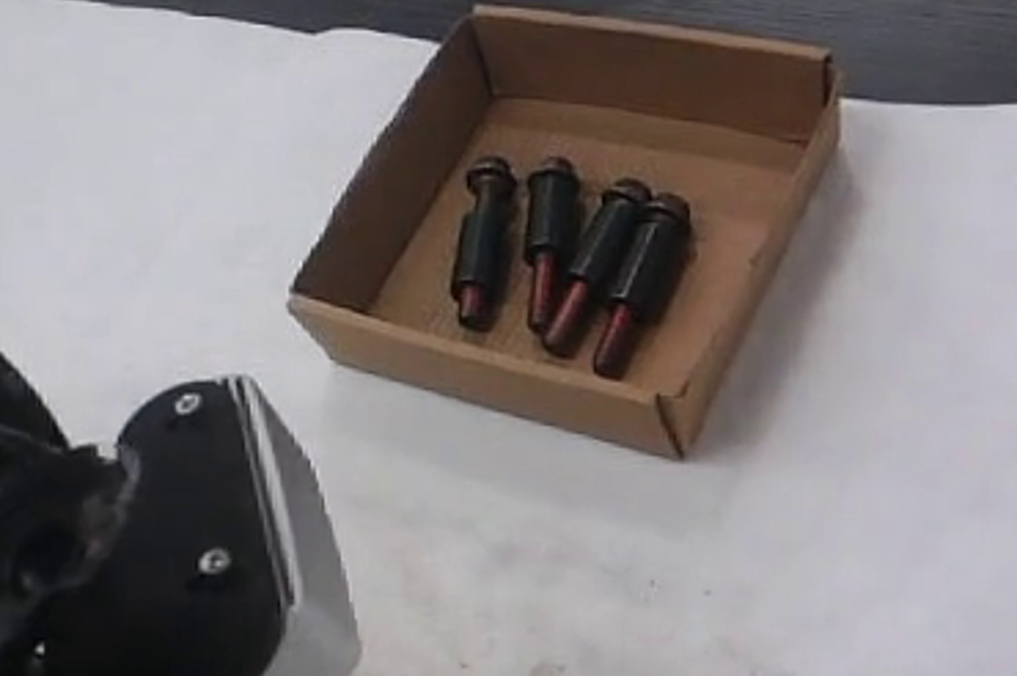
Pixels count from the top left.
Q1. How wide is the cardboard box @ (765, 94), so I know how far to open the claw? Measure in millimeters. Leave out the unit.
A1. 164

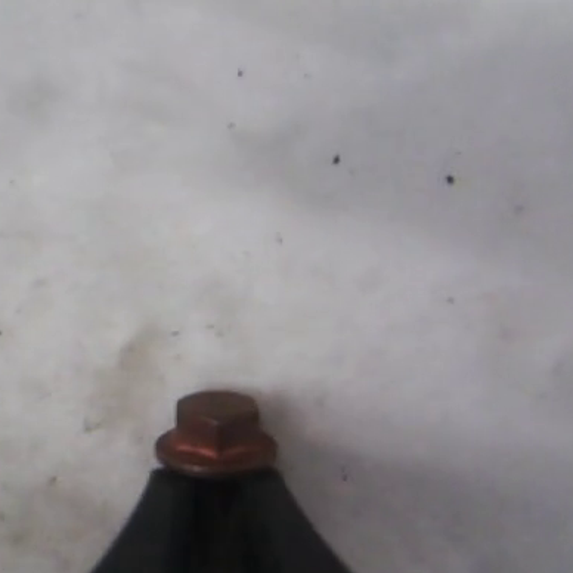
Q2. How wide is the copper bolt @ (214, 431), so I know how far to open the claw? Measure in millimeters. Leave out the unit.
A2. 16

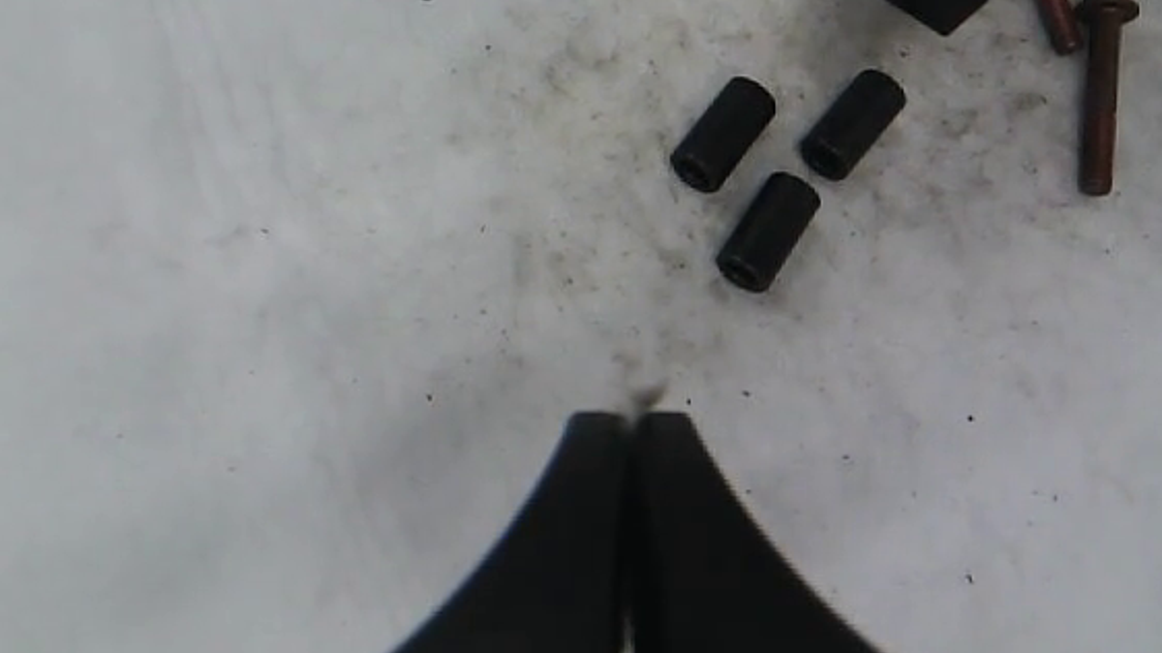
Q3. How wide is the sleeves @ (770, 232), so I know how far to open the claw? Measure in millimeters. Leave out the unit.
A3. 17

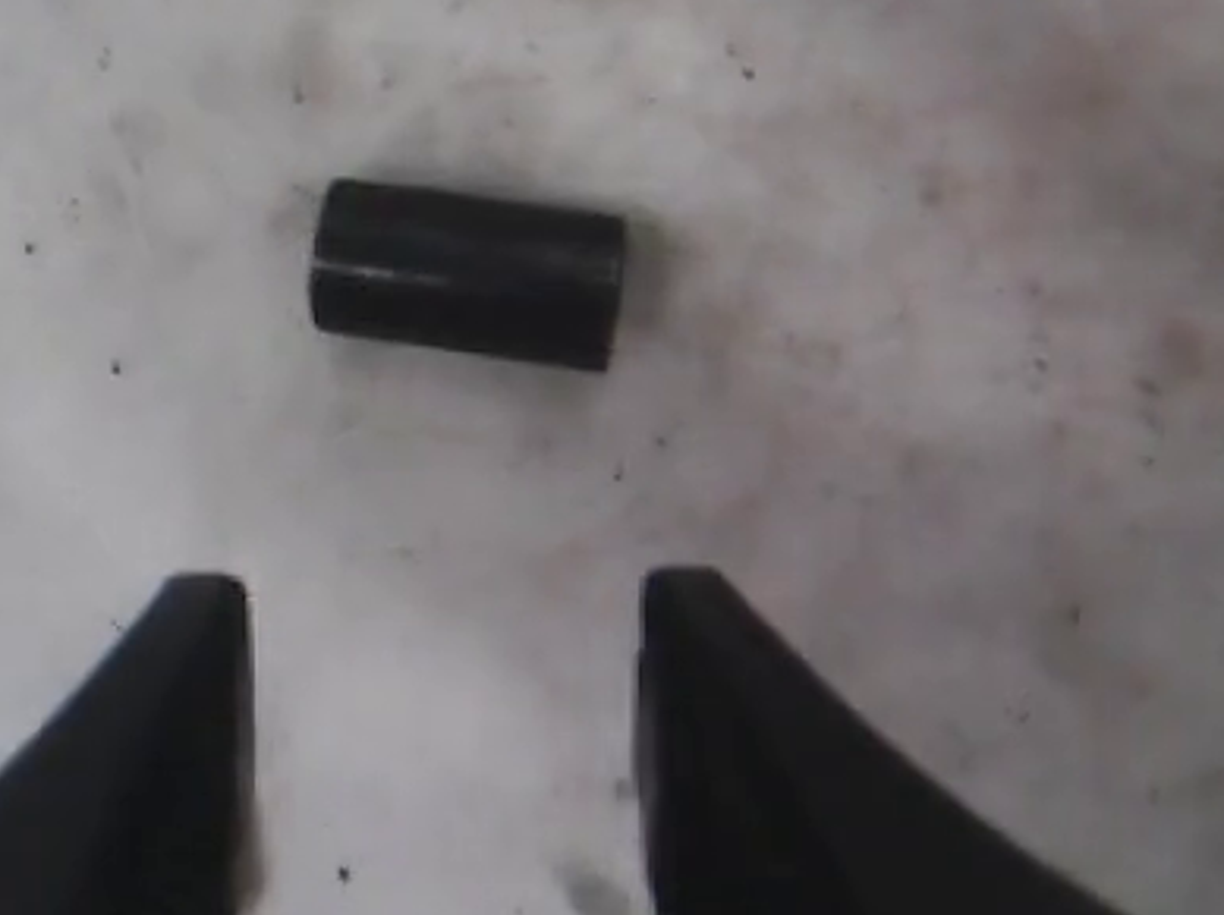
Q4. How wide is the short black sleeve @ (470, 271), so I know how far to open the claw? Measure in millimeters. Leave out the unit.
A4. 17

